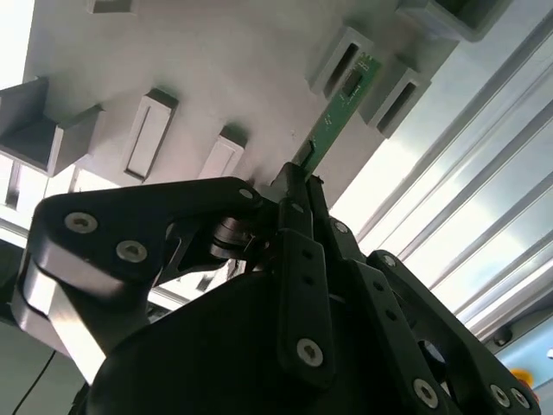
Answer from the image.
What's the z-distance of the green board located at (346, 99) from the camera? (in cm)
about 16.0 cm
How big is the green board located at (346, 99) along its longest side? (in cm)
about 5.8 cm
